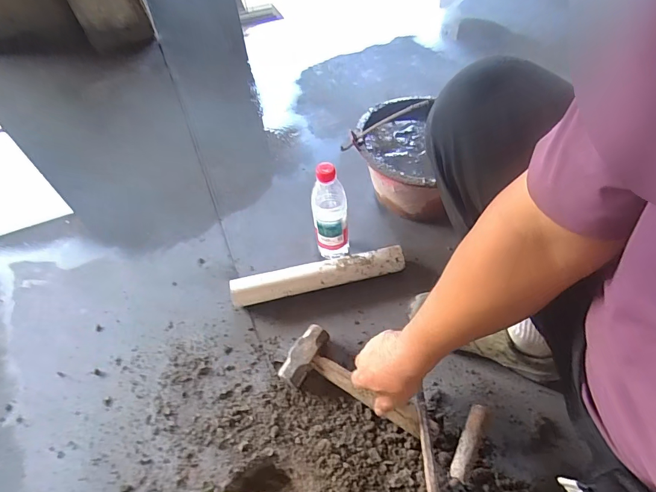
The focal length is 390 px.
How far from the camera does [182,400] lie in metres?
0.65

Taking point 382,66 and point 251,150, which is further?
point 382,66

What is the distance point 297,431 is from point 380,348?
0.20 metres

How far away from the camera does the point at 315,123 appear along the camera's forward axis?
3.592 feet

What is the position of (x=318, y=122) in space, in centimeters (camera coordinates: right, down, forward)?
(-2.5, -35.2, 109.9)

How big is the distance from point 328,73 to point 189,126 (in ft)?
1.55

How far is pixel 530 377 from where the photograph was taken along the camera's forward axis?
0.61 m

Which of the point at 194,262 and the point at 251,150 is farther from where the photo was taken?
the point at 251,150

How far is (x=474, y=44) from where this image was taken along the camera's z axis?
1252 millimetres

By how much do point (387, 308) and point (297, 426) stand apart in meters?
0.25

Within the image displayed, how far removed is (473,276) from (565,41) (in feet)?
4.45

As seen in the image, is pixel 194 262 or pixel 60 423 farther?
pixel 194 262

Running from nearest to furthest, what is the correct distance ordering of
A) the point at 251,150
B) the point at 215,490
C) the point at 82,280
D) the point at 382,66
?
the point at 215,490 → the point at 82,280 → the point at 251,150 → the point at 382,66

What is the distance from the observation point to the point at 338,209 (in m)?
0.70

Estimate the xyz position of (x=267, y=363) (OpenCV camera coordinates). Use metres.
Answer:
(-0.101, 0.200, 0.678)

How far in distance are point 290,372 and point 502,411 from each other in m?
0.34

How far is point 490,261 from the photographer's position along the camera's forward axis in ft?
1.11

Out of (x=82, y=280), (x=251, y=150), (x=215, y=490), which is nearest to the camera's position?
(x=215, y=490)

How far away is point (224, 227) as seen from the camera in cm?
87.7

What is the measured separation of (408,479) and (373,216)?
49.6 centimetres

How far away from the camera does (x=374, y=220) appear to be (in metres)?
0.85

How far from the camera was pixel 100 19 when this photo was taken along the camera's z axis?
1311mm

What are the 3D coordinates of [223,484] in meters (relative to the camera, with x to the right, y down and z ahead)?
(-0.147, 0.340, 0.572)
